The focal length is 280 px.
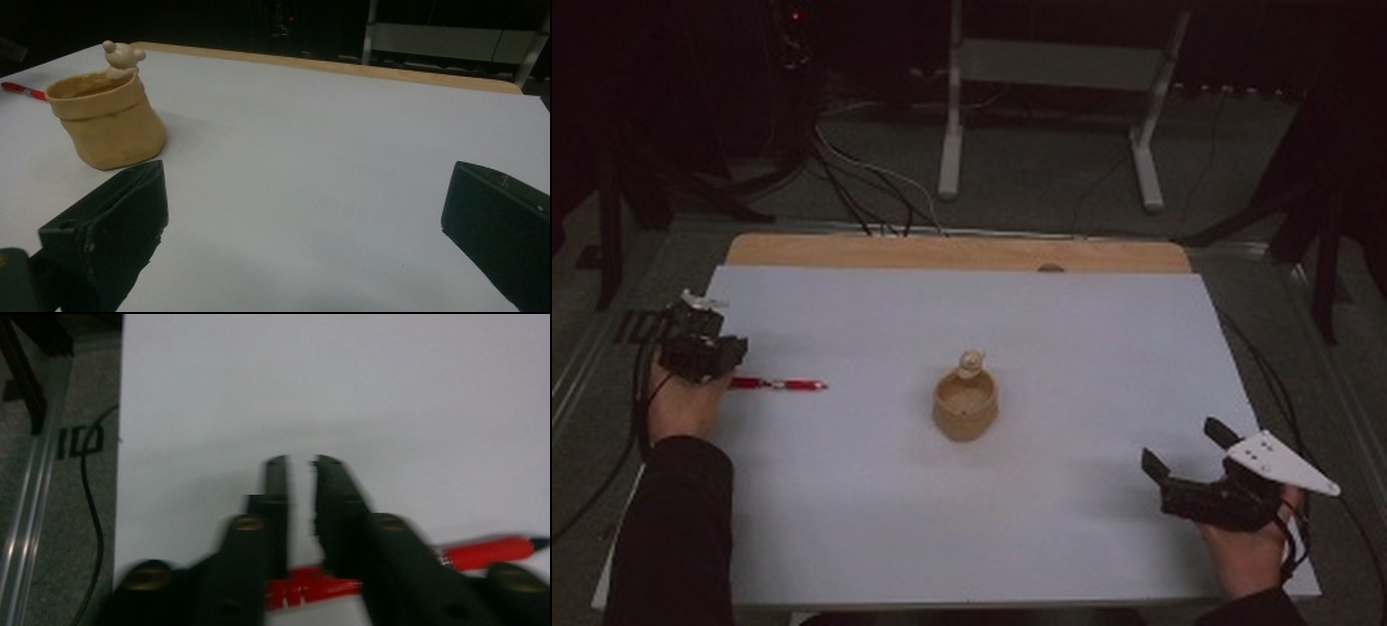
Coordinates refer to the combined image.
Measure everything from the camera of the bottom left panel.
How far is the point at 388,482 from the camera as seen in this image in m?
0.155

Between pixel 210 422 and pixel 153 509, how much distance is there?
6.1 cm

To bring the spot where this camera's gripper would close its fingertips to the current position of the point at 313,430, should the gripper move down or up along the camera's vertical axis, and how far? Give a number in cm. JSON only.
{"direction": "up", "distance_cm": 3.2}

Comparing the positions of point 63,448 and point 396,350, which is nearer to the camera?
point 396,350

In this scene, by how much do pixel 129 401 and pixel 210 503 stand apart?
0.093 meters

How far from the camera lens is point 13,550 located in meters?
0.793

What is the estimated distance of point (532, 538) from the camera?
137mm

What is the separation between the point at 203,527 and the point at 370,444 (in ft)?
0.346

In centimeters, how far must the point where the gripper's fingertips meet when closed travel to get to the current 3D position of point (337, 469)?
1.9

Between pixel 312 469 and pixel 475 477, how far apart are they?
90 mm

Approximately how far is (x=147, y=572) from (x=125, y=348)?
199 mm

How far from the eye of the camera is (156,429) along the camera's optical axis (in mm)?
175

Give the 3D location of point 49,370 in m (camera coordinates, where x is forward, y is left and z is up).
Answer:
(1.041, 0.843, 0.373)

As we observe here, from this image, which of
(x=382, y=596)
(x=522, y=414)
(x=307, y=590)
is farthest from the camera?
(x=522, y=414)

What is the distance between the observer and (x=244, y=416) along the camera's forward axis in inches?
6.92

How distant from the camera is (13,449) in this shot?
91.8 cm

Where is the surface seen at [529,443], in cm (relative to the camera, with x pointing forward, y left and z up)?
(16.2, -14.8, 1.6)

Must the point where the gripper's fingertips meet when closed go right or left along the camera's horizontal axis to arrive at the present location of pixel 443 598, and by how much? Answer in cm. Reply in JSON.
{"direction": "right", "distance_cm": 2.1}

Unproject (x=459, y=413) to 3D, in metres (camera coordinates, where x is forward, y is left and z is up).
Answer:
(0.172, -0.113, 0.035)

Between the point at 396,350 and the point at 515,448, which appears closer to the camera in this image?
the point at 515,448

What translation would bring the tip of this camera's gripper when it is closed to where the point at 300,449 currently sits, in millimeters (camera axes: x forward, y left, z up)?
(51, -5, 20)

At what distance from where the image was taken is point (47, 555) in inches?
30.92

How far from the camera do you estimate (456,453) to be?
0.527ft

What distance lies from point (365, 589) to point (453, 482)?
11.3 centimetres

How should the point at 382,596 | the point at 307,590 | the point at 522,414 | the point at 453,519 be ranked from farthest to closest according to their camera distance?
the point at 522,414, the point at 453,519, the point at 307,590, the point at 382,596

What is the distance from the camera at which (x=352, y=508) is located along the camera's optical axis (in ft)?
0.264
